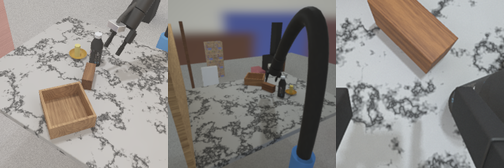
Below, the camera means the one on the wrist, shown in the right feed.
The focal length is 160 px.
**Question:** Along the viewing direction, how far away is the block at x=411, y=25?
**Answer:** 17.0 centimetres

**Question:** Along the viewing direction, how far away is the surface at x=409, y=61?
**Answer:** 22.1 centimetres

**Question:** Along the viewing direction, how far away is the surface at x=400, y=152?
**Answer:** 20.3 centimetres

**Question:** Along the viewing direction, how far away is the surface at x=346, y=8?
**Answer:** 22.5 centimetres

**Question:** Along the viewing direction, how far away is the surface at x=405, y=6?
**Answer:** 17.3 centimetres

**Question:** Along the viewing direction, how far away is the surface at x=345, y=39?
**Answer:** 21.8 centimetres

